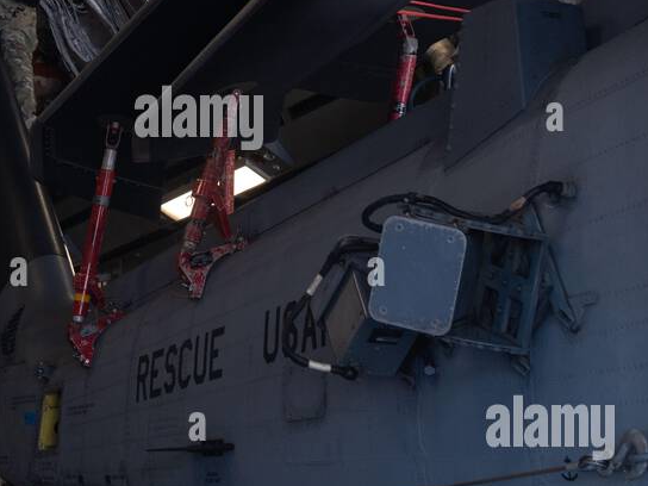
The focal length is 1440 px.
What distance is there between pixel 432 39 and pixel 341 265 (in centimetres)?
246

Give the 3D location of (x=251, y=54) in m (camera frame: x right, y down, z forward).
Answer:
(-0.26, -0.69, 5.25)

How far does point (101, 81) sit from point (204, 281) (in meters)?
0.99

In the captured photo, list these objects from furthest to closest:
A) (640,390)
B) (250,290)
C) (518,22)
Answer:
(250,290)
(518,22)
(640,390)

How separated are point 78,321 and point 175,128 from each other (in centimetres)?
114

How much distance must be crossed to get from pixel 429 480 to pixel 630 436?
915mm

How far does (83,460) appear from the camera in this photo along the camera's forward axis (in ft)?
21.0

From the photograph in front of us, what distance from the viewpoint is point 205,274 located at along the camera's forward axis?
5.81 metres

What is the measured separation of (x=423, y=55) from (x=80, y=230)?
6.86 m

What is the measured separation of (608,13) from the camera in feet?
14.0

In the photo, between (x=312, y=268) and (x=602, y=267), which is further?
(x=312, y=268)

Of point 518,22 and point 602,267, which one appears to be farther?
point 518,22

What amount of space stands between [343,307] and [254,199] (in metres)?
2.03

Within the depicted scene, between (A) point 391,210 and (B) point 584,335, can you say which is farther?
(A) point 391,210

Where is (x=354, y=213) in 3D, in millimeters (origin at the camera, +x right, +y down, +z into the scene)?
(101, -99, 4903)

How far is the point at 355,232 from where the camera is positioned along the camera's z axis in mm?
4781

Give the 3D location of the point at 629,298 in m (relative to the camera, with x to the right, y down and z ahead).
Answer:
(0.70, 0.13, 3.42)

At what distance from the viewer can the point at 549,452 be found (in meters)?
3.57

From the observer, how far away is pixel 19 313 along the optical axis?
7.14 meters

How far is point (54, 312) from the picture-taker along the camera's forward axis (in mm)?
6999

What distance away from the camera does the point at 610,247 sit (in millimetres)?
3514

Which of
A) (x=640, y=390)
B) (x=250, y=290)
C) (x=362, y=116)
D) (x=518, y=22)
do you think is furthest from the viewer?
(x=362, y=116)

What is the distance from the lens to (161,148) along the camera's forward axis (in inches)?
255
